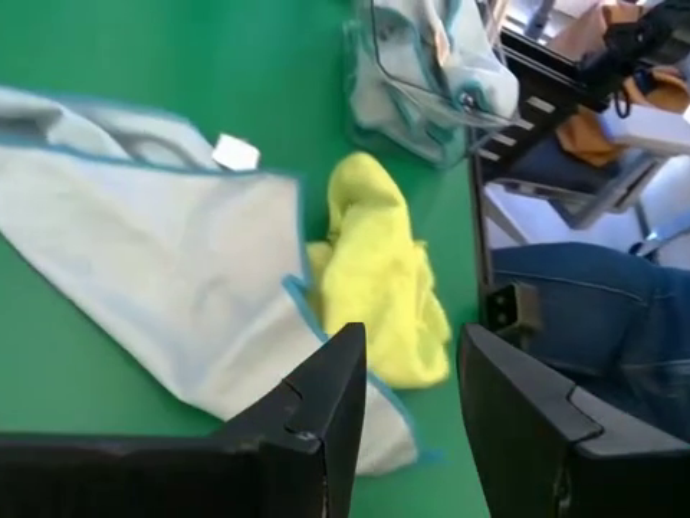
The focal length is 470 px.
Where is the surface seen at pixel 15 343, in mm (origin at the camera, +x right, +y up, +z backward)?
(-207, -53, -293)

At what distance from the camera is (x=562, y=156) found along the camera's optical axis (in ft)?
3.773

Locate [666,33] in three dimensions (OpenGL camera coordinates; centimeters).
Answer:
(42.8, 29.9, -60.6)

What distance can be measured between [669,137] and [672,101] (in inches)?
8.76

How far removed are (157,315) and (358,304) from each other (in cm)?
14.0

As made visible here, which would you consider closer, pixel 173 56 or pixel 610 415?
pixel 610 415

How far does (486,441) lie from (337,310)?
25.4 centimetres

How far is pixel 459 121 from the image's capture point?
16.50 inches

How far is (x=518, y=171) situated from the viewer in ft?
3.554

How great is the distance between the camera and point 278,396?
6.9cm

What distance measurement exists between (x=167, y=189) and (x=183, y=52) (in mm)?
180

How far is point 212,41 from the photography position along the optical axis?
1.554 ft

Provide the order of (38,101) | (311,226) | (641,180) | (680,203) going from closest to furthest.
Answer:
1. (38,101)
2. (311,226)
3. (641,180)
4. (680,203)

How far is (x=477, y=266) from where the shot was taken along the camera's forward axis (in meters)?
0.482

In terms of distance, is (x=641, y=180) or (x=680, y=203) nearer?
(x=641, y=180)

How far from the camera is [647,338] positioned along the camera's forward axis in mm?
615

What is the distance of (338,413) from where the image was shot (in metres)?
0.069

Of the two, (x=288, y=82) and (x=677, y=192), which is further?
(x=677, y=192)

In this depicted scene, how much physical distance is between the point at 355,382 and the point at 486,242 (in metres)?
0.449

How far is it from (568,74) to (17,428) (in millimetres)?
806

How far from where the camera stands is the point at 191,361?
308 mm

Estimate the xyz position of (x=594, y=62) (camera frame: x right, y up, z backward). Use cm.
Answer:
(38.1, 30.0, -70.0)

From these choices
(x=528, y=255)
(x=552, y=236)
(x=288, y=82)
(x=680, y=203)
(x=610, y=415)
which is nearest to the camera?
(x=610, y=415)
